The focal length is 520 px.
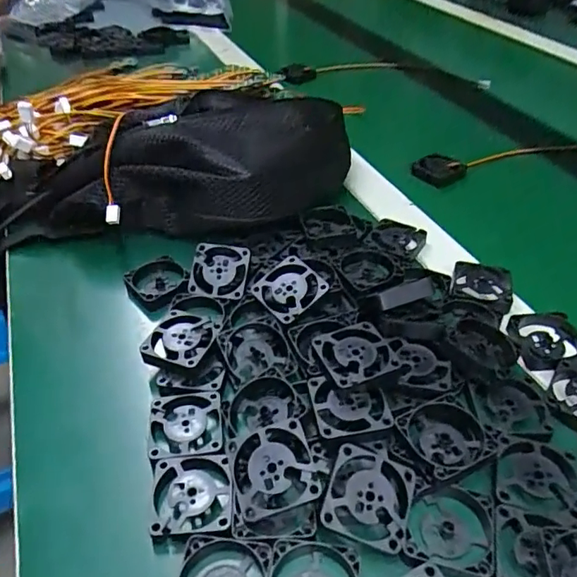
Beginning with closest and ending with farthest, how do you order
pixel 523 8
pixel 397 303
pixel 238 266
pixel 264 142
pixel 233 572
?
pixel 233 572, pixel 397 303, pixel 238 266, pixel 264 142, pixel 523 8

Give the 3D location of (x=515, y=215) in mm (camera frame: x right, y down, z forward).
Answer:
(226, -72, 519)

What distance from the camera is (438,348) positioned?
31.1 cm

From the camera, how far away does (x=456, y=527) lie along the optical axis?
9.98 inches

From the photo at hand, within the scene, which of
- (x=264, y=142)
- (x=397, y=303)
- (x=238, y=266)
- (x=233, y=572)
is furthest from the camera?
(x=264, y=142)

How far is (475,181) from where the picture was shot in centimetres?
51.3

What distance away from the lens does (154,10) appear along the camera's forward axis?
95.5cm

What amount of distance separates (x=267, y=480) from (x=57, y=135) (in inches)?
13.95

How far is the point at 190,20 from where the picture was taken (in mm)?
874

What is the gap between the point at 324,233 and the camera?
423 mm

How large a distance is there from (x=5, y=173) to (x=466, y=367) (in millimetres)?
394

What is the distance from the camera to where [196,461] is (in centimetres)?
27.5

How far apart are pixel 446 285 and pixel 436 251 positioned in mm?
58

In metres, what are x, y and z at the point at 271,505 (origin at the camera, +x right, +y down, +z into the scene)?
(-0.008, 0.103, 0.250)

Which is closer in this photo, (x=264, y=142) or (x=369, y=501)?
(x=369, y=501)

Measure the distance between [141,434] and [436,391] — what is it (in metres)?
0.17

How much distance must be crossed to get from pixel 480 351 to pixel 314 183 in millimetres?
192

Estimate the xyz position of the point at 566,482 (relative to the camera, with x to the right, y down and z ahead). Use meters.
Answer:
(0.139, 0.097, 0.262)

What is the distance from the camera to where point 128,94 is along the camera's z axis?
1.642 feet

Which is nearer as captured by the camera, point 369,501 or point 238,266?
point 369,501

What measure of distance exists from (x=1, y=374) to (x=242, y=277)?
3.586 ft

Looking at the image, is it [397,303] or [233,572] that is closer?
[233,572]

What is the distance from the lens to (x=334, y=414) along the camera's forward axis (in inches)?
11.10
